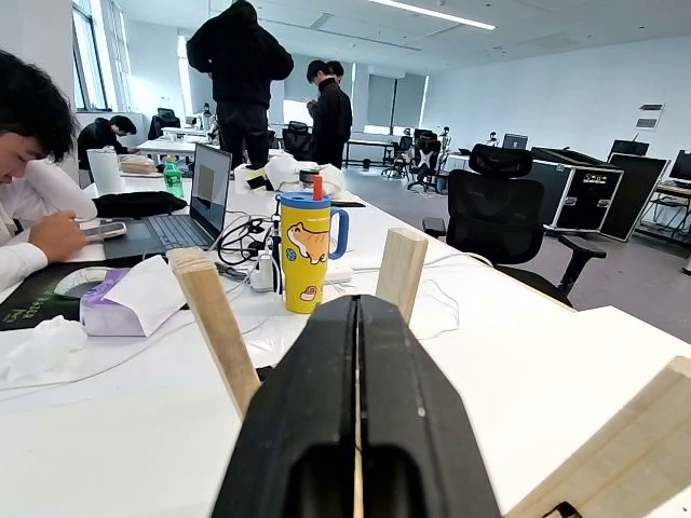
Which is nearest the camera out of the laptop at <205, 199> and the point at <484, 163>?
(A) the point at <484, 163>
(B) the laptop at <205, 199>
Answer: B
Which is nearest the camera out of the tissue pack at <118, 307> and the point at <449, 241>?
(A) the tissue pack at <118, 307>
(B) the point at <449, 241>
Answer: A
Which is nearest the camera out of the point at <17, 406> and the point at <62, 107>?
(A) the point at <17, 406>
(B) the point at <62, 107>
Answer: A
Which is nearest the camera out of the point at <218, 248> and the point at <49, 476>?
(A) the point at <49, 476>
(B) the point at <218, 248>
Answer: A
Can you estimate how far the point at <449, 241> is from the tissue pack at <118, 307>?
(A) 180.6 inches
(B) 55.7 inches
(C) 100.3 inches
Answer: B
